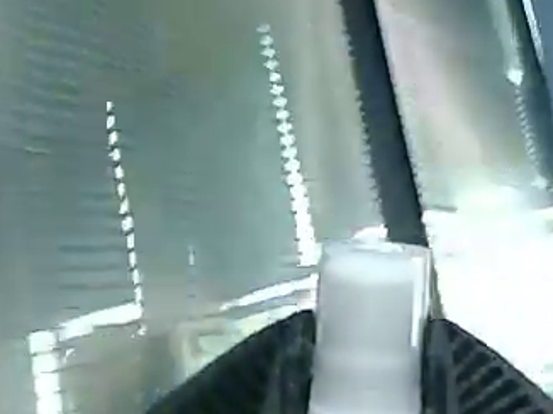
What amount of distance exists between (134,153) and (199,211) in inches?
4.38

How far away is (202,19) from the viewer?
1.15 metres

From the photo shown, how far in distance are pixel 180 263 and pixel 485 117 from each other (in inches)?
39.11

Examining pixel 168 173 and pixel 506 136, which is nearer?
pixel 168 173

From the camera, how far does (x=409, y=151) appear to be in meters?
1.43

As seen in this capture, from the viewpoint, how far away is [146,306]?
922 mm

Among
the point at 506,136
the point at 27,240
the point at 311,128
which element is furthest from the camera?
the point at 506,136

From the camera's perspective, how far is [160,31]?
1.08m

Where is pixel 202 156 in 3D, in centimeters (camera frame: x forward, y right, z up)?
(105.2, -9.7, 6.7)

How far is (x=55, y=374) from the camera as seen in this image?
822mm

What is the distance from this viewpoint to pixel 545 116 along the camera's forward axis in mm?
1973

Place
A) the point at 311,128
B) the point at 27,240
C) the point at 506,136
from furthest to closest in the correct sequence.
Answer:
1. the point at 506,136
2. the point at 311,128
3. the point at 27,240

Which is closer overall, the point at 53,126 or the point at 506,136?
the point at 53,126

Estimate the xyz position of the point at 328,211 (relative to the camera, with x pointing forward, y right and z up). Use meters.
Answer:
(1.208, 0.081, -0.007)

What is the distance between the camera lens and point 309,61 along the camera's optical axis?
51.28 inches

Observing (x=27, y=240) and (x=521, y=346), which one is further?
(x=521, y=346)

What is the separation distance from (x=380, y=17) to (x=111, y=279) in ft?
2.82

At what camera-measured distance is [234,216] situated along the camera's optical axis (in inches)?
41.82

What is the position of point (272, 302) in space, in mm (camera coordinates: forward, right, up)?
(1062, -6, -132)

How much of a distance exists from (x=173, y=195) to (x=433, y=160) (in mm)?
663

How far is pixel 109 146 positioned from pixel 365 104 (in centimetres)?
57.3

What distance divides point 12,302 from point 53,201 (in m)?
0.12

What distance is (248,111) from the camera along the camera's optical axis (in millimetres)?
1153
